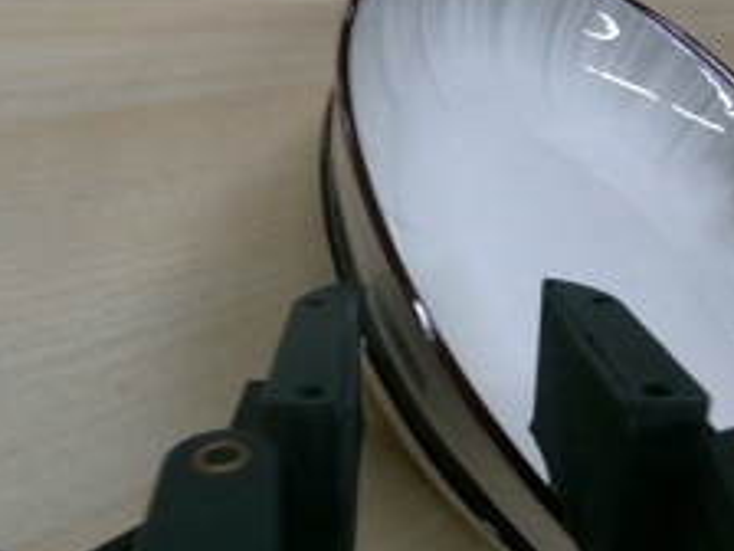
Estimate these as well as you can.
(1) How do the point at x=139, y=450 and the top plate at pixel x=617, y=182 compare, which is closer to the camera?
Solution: point at x=139, y=450
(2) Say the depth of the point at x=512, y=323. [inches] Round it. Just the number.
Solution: 7
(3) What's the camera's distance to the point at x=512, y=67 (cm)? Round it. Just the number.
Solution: 21
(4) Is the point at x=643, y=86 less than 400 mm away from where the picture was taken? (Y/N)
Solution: Y
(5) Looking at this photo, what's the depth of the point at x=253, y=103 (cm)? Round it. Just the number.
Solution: 18
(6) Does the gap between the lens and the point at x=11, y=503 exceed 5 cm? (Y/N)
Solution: Y
